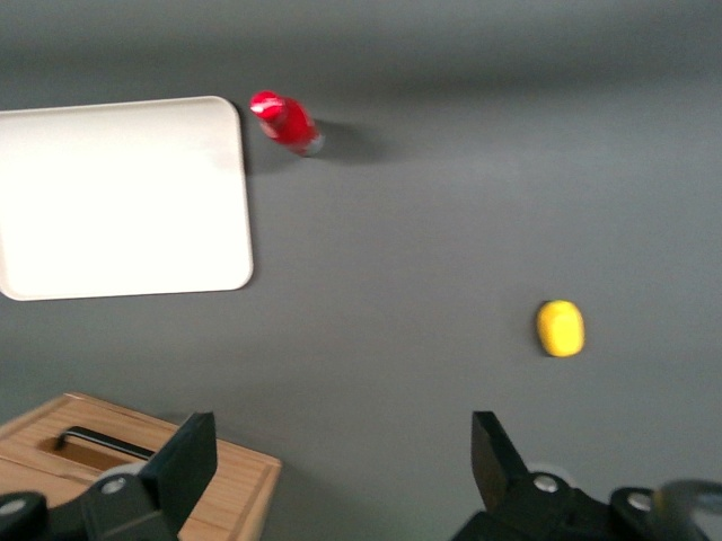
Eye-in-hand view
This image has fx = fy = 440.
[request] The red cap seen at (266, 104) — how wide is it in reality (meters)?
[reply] 0.029 m, roughly.
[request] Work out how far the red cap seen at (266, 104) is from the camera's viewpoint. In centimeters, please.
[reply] 41.3 cm from the camera.
